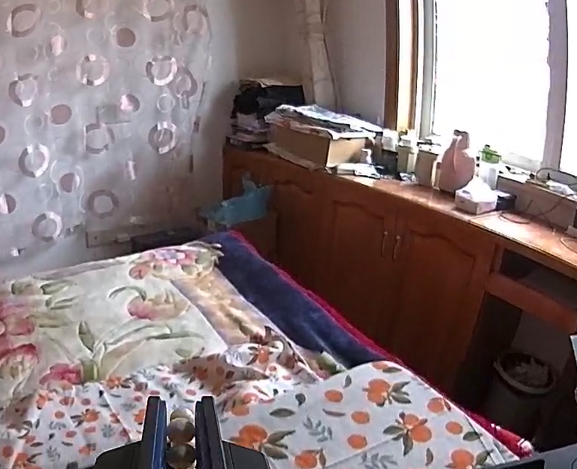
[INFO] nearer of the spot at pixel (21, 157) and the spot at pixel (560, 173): spot at pixel (560, 173)
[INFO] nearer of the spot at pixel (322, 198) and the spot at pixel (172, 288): spot at pixel (172, 288)
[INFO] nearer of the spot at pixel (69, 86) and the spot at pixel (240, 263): spot at pixel (240, 263)
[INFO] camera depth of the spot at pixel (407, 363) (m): 1.6
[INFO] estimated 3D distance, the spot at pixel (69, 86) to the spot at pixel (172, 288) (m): 1.2
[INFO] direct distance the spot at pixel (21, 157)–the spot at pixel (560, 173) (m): 2.2
